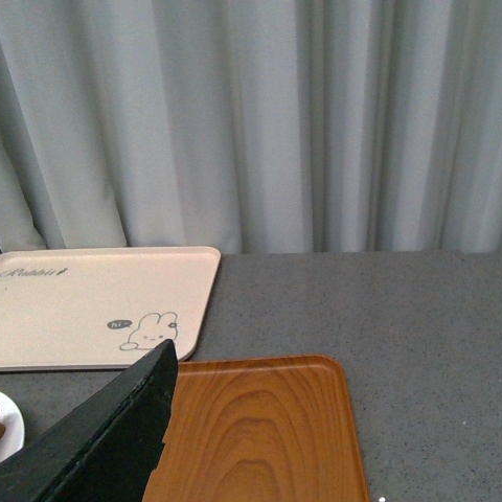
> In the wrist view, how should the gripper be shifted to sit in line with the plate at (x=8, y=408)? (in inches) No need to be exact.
left by 12, down by 10
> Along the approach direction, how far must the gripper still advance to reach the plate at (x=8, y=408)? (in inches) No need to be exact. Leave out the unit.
8
